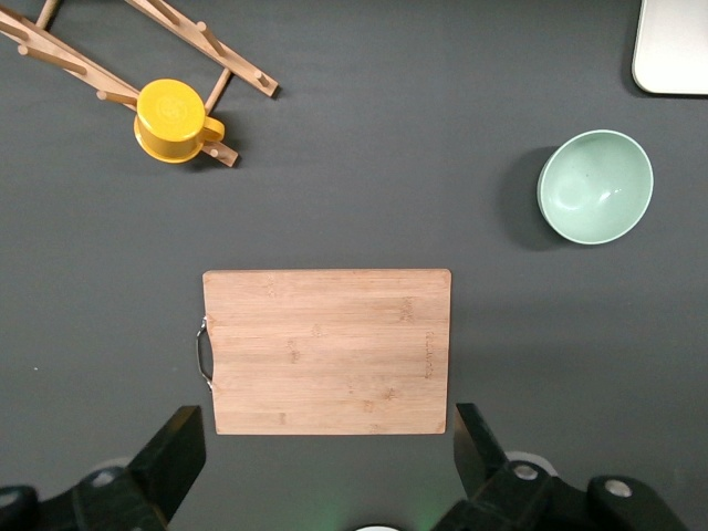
1. How far away from the viewer does pixel [75, 153] sit? I need it in m.
0.559
2. Distance, pixel [132, 153] to pixel [75, 153]? I need it in m.
0.075
3. camera to pixel [686, 323] distance pls
I need it in m.
0.593
4. More than 0.4 m between the camera and pixel [94, 229]? (Y/N)
Y
5. How far would I have to move to get from pixel [419, 311] to pixel [169, 405] in a straight line? I need it in m.
0.387
6. Need depth of pixel [419, 311] from the camera. I need it in m.
0.578
7. distance from camera to pixel [458, 168]? I need it in m.
0.558
